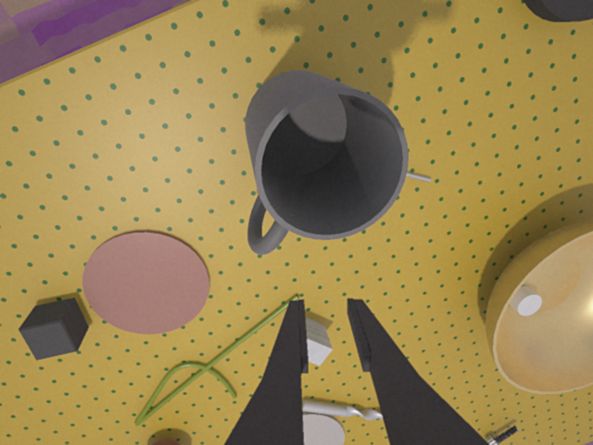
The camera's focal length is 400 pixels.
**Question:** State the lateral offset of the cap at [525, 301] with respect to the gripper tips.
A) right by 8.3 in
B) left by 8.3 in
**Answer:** A) right by 8.3 in

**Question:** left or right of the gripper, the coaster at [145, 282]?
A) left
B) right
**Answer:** A) left

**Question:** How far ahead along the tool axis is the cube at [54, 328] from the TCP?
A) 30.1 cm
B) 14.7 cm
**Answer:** B) 14.7 cm

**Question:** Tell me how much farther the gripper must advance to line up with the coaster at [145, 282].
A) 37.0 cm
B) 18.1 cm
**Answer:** B) 18.1 cm

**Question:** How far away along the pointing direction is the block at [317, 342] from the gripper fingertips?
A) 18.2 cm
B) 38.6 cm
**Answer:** A) 18.2 cm

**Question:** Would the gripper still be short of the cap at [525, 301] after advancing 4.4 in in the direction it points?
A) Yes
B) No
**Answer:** A) Yes

